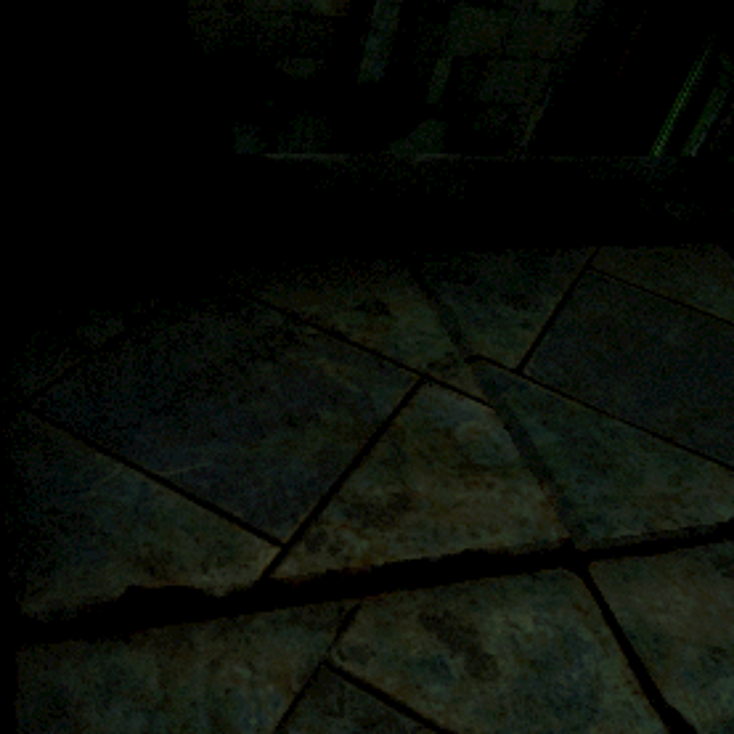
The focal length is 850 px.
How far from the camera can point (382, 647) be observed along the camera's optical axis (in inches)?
54.5

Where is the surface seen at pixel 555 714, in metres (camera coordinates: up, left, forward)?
(-0.53, -0.28, 1.38)

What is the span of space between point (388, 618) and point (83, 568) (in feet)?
1.64

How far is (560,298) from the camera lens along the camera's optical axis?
2171 mm

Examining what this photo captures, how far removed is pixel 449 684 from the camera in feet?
4.49

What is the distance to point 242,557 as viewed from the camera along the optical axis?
1.39 metres

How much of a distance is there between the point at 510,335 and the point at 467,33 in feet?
38.4

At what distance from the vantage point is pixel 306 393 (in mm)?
1701

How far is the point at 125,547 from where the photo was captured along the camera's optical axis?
1.34 m

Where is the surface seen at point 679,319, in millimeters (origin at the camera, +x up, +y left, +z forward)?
(125, -755, 2219)

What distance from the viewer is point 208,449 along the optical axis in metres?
1.53

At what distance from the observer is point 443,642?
1420 mm

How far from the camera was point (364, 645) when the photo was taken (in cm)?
138

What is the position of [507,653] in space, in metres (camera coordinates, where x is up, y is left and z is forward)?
(-0.46, -0.21, 1.44)

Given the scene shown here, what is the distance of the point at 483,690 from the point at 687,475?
683 millimetres
